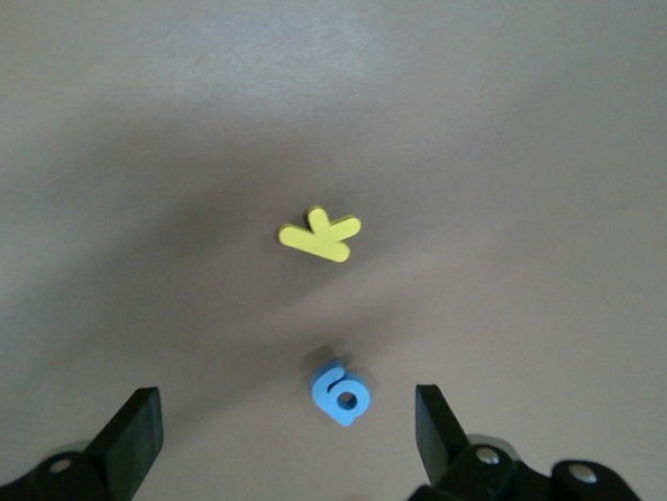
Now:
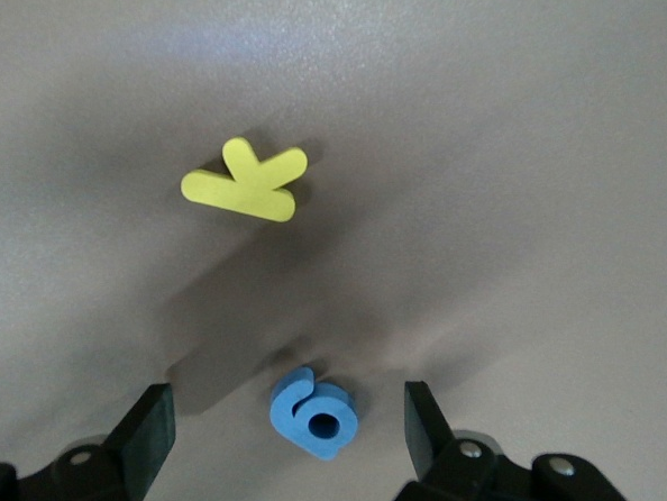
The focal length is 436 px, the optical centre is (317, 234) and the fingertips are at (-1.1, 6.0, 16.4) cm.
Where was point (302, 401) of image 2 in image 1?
[335, 383]
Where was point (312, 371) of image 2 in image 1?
[342, 362]
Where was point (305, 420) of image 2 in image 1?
[335, 396]
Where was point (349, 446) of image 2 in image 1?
[362, 416]
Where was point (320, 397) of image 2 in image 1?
[347, 380]
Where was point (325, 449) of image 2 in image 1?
[345, 418]
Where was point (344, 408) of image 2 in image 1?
[362, 389]
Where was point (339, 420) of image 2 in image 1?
[358, 397]
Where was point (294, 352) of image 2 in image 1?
[332, 348]
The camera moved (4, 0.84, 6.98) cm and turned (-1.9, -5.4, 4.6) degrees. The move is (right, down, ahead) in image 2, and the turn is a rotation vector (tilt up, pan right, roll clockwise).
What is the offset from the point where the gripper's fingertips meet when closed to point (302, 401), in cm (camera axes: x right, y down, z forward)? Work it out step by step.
Same point in image 1: (335, 383)
Lens distortion: small
Without the rotation = (335, 383) rotated by (1.9, 5.4, -4.6) degrees = (387, 365)
Shift in x = 387 - 302 = 85 px
Pixels from centre = 387 - 317 = 70 px
Depth = (focal length · move right - pixels from centre · move ahead) / shift = (436 · 4 - 70 · 6.98) / 85 = (1744 - 488.6) / 85 = 1255.4 / 85 = 14.8 cm
Right of the camera = (x - centre x) · depth / focal length = (302 - 317) · 14.8 / 436 = -0.5 cm
Down from the camera = (y - centre y) · depth / focal length = (401 - 234) · 14.8 / 436 = 5.7 cm
From the fingertips = (right, down, depth) - fingertips = (-0.5, 5.7, 14.8) - (-1.1, 6.0, 16.4) = (0.6, -0.3, -1.6) cm
Between the fingers? yes
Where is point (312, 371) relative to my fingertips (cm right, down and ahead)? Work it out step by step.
Same point in image 1: (342, 362)
Lens distortion: small
Without the rotation = (342, 362) rotated by (1.9, 5.4, -4.6) degrees = (393, 344)
Shift in x = 393 - 312 = 81 px
Pixels from centre = 393 - 317 = 76 px
Depth = (focal length · move right - pixels from centre · move ahead) / shift = (436 · 4 - 76 · 6.98) / 81 = (1744 - 530.48) / 81 = 1213.52 / 81 = 15.0 cm
Right of the camera = (x - centre x) · depth / focal length = (312 - 317) · 15.0 / 436 = -0.2 cm
Down from the camera = (y - centre y) · depth / focal length = (371 - 234) · 15.0 / 436 = 4.7 cm
From the fingertips = (right, down, depth) - fingertips = (-0.2, 4.7, 15.0) - (-1.1, 6.0, 16.4) = (0.9, -1.3, -1.4) cm
Between the fingers? maybe
